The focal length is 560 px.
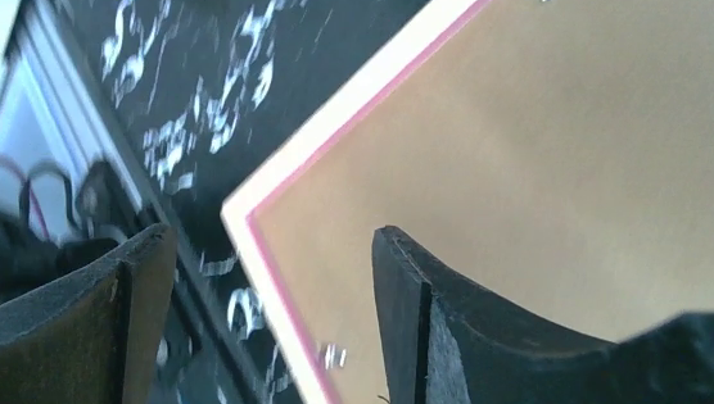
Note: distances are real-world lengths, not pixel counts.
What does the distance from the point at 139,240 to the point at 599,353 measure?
0.104 m

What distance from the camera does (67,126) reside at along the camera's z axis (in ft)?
1.683

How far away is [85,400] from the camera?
0.276 feet

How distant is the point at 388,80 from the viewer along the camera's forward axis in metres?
0.270

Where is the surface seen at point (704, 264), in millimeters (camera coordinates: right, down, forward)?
(126, 23, 218)

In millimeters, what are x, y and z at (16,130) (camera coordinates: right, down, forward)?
(-385, -81, 585)

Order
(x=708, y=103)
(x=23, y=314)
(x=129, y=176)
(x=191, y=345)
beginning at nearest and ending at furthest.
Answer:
1. (x=23, y=314)
2. (x=708, y=103)
3. (x=191, y=345)
4. (x=129, y=176)

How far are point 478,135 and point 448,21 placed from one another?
0.177ft

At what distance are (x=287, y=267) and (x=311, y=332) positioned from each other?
0.040 metres

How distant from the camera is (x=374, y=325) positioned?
11.75 inches

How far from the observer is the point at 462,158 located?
0.269 meters

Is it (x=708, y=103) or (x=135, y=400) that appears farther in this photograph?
(x=708, y=103)

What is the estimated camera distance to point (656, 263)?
0.227 metres

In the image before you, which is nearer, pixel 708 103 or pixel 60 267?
pixel 708 103

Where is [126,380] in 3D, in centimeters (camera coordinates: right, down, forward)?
(-4.4, 3.4, 10.4)

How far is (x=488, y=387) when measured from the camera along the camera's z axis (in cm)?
6.6

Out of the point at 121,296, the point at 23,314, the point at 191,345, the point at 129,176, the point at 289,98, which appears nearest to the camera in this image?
the point at 23,314

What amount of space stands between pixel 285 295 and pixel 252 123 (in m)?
0.112

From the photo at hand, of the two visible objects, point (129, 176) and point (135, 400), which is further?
point (129, 176)

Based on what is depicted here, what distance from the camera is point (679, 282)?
223 millimetres

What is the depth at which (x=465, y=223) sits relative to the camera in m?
0.270

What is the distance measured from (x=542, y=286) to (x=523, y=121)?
7.3 centimetres
